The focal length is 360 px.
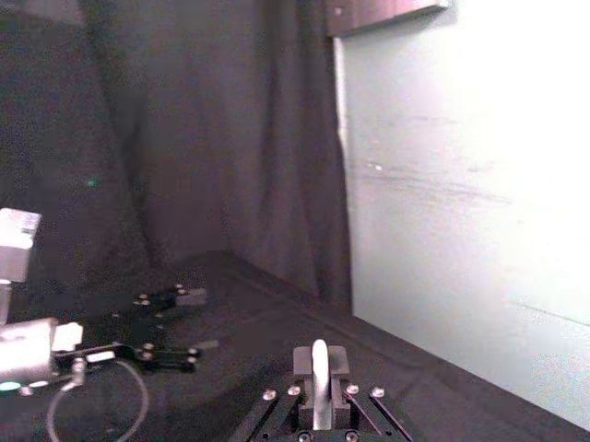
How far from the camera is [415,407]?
0.401 meters

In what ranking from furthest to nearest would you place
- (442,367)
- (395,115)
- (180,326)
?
(395,115) > (180,326) > (442,367)

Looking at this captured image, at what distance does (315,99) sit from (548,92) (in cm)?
45.6

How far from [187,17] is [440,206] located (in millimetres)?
639

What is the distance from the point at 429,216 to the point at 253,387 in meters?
0.513

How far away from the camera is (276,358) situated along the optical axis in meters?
0.500

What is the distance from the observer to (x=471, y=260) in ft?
2.372

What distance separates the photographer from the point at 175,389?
1.514 feet

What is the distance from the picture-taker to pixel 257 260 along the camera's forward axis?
0.943 m

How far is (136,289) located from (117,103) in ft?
1.224

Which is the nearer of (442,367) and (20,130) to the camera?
(442,367)

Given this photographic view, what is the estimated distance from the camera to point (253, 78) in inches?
31.71

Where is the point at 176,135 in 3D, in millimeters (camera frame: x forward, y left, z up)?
(777, 253, 184)

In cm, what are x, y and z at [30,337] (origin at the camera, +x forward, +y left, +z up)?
(32.8, 24.1, -10.6)

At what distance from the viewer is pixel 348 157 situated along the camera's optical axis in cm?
90.3

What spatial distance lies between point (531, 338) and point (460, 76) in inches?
19.78

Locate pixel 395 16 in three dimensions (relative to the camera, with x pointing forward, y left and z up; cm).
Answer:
(67.7, -18.9, 38.7)

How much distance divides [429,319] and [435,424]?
1.591 ft

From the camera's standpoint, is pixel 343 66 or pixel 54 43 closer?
pixel 54 43

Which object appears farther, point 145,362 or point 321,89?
point 321,89

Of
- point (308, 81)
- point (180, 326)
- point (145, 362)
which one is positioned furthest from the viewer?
point (308, 81)

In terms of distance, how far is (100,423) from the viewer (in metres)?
0.415

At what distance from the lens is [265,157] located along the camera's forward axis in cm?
86.9
